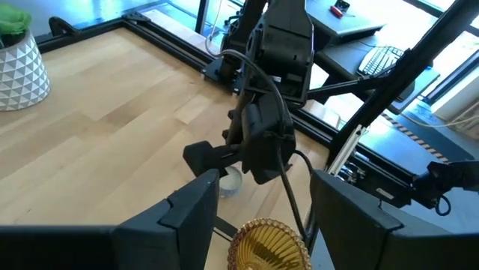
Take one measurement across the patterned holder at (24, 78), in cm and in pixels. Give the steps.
True span ≈ 13.6 cm
Opposite edges: (25, 35), (25, 107)
Span in pixels = 107 - 35 = 72 px
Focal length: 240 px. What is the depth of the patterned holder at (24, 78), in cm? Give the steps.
Depth = focal length * true span / span in pixels = 240 * 13.6 / 72 = 45.3 cm
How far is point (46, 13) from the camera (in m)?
0.641
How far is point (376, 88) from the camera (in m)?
0.514
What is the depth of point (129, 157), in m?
0.468
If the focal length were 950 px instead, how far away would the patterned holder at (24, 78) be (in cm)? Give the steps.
Depth = focal length * true span / span in pixels = 950 * 13.6 / 72 = 179.4 cm
